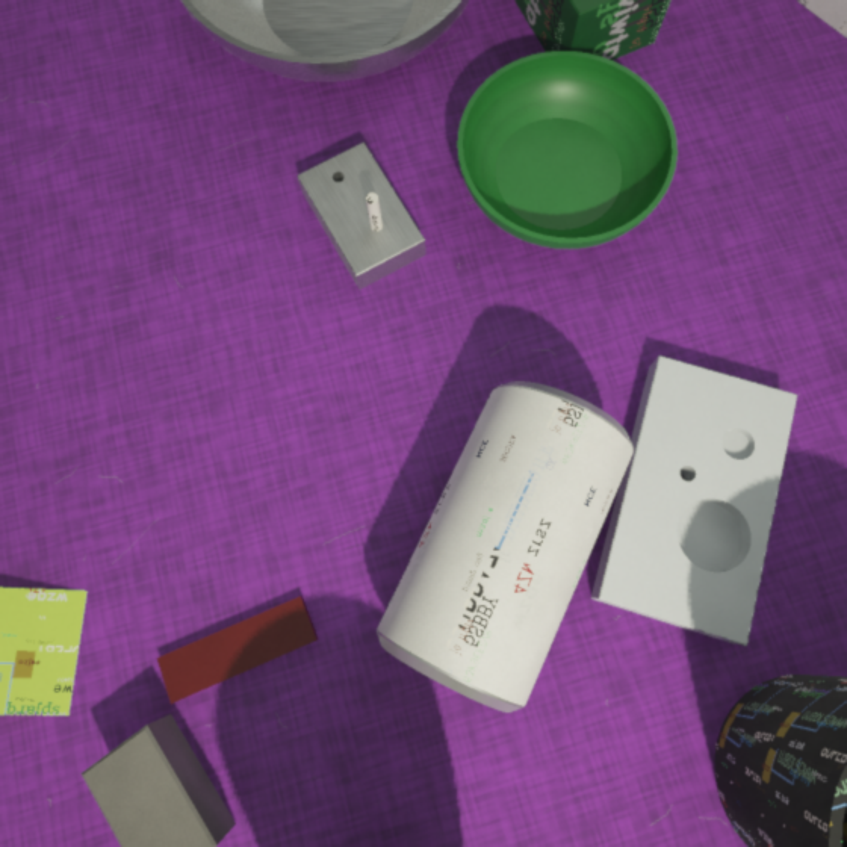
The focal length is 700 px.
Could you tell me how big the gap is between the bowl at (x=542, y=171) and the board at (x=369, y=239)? ~31 millimeters
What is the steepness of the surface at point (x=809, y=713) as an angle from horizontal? ~86°
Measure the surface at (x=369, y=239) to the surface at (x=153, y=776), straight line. ~257 millimeters
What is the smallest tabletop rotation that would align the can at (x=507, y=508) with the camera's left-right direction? ~64°
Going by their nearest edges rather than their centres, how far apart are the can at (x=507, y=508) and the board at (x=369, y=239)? ~89 millimeters
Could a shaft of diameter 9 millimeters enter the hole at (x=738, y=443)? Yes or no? yes
